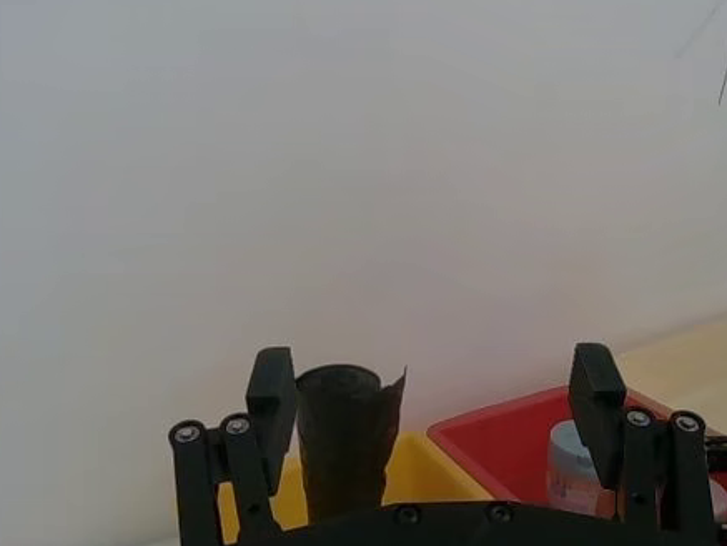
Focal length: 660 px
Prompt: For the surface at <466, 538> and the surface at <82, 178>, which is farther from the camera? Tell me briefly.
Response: Farther: the surface at <82, 178>

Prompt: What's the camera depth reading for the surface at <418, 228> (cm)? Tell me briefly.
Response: Maybe 52.7cm.

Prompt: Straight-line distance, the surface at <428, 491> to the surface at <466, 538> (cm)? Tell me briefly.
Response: approx 37.9cm

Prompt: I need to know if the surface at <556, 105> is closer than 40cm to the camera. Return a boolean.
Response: False

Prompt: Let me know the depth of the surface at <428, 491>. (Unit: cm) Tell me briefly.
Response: Its depth is about 47.6cm.

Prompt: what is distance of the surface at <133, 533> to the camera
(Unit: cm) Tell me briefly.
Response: I'd estimate 49.4cm.

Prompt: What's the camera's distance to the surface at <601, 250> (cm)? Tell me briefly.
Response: Depth: 62.8cm.

